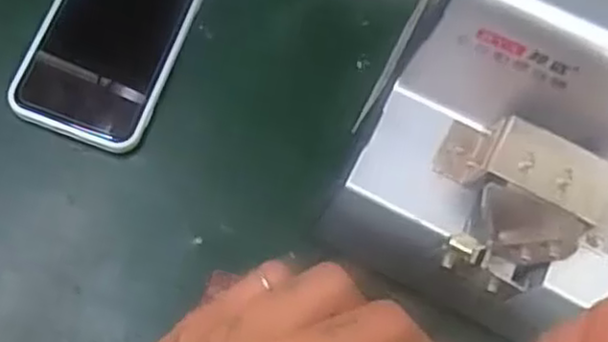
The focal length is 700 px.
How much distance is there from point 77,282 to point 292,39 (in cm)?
18.0

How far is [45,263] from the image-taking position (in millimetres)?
327

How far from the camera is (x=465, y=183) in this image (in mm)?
293

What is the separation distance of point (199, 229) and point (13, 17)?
0.159 m

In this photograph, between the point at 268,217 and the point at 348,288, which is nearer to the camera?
the point at 348,288

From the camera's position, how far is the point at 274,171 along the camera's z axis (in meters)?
0.373

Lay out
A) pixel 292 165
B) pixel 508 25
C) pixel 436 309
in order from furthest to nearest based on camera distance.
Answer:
pixel 292 165
pixel 436 309
pixel 508 25

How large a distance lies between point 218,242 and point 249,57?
10.9 centimetres

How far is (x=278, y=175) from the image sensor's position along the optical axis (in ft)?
1.221

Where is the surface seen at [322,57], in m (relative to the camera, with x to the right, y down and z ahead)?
(0.009, -0.063, 0.397)

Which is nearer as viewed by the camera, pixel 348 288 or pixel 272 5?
pixel 348 288

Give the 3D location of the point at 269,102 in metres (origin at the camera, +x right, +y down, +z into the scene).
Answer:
(-0.019, -0.038, 0.387)

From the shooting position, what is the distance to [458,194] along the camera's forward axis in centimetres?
29.3

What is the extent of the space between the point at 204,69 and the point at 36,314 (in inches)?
6.25

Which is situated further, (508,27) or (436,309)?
(436,309)

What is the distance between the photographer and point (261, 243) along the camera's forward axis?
357 mm

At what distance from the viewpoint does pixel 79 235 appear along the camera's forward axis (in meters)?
0.336

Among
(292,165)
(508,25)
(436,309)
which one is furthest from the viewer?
(292,165)

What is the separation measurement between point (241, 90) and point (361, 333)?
0.174 m

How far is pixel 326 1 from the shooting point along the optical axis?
1.347 ft

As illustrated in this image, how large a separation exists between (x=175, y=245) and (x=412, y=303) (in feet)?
0.379

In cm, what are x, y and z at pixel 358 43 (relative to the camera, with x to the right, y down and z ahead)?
(2.9, -7.1, 40.1)

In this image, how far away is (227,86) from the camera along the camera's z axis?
38.5cm
